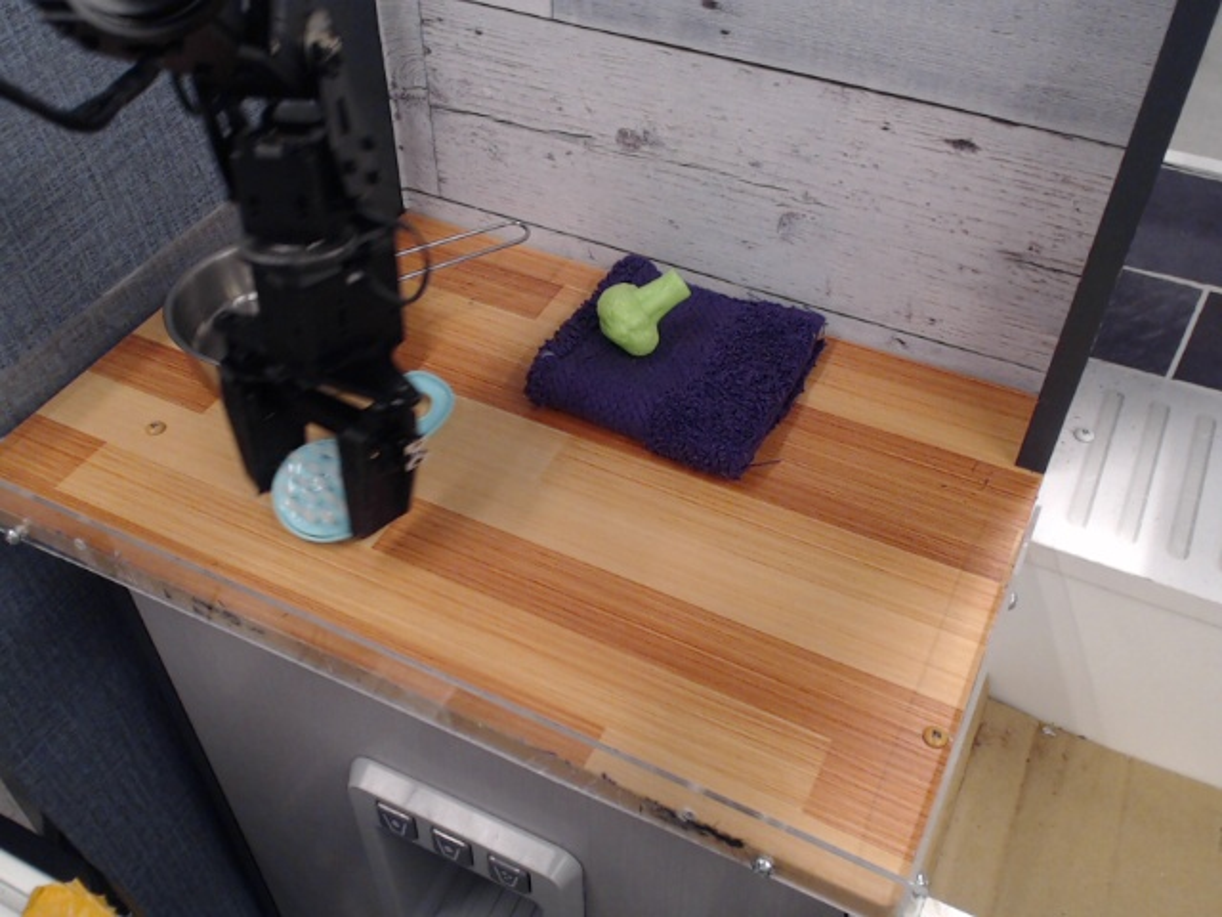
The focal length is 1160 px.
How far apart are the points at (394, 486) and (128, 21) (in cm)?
19.7
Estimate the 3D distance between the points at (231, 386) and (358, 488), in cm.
6.8
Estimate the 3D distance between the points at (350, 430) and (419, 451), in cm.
2.5
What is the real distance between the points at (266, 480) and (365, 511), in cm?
6.3
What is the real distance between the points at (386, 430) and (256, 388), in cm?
6.7
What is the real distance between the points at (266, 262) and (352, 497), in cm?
9.0
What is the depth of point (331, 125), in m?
0.370
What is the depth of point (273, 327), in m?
0.413
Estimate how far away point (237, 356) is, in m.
0.447
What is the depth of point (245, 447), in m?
0.455
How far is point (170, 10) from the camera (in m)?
0.285
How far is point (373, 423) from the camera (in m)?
0.411
